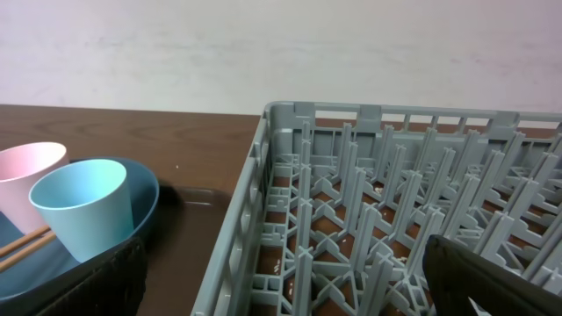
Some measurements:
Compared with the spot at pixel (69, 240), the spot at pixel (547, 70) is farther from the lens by 26.7 cm.
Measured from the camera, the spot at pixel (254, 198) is 27.3 cm away.
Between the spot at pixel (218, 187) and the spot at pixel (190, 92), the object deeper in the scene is the spot at pixel (190, 92).
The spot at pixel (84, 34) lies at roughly 56.4 cm from the camera.
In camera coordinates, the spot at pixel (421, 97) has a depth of 56.3 cm.
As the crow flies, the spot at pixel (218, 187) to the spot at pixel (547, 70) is 62.1 cm.
